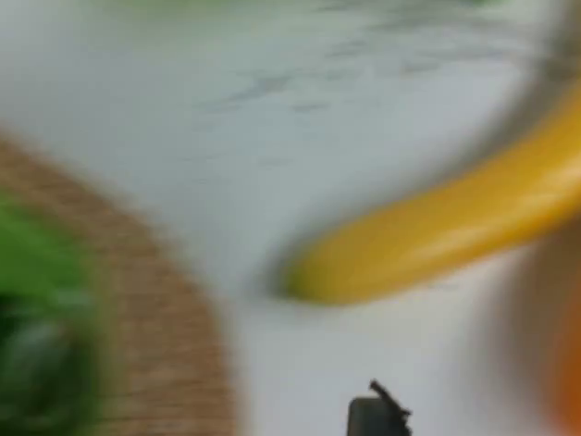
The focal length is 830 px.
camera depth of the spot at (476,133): 36 cm
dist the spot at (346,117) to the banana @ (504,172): 8 cm
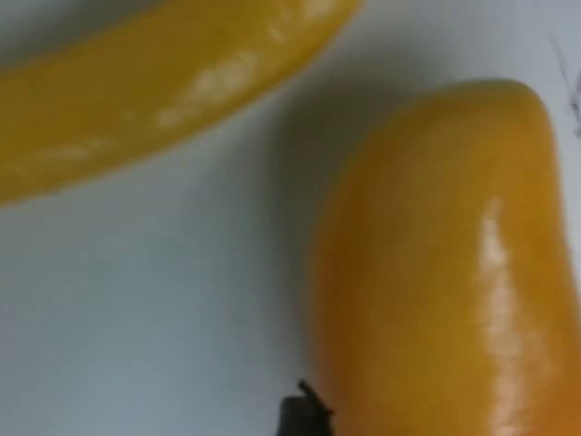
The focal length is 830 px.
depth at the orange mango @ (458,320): 17 cm
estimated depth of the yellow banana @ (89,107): 18 cm
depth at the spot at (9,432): 23 cm
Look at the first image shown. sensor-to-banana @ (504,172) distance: 31 cm
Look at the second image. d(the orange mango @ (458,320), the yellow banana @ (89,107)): 9 cm
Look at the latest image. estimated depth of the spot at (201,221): 22 cm
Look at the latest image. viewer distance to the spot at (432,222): 17 cm
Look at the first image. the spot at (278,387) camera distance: 33 cm
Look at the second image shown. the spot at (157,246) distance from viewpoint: 22 cm
